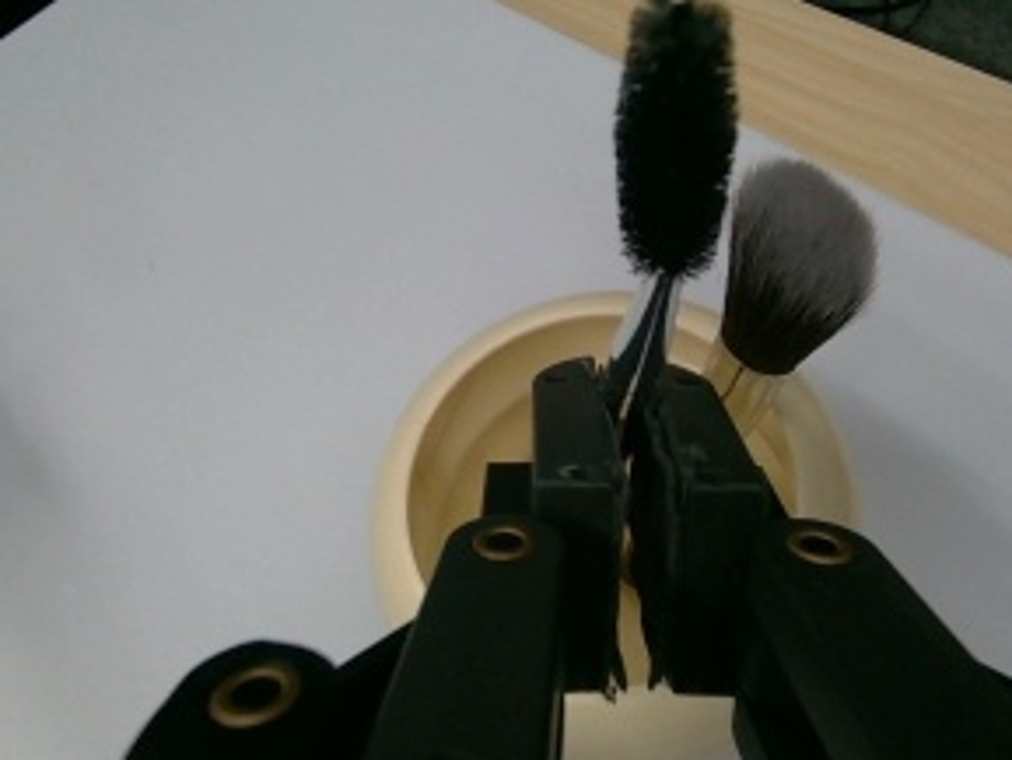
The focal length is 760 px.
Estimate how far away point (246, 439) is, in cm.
29.4
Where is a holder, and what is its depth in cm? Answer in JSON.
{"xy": [442, 453], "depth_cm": 17.4}
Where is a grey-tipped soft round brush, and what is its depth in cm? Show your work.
Pixel: (796, 264)
Endpoints: (726, 288), (854, 311)
Apparent span = √((854 − 726)² + (311 − 288)²) = 130 px
Physical span ≈ 1.9 cm
Depth = focal length × physical span ÷ apparent span = 760 × 1.9 ÷ 130 = 11.1 cm
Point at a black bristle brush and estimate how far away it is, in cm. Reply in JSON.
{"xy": [674, 117], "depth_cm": 8.0}
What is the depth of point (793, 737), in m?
0.063
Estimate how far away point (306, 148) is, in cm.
36.3
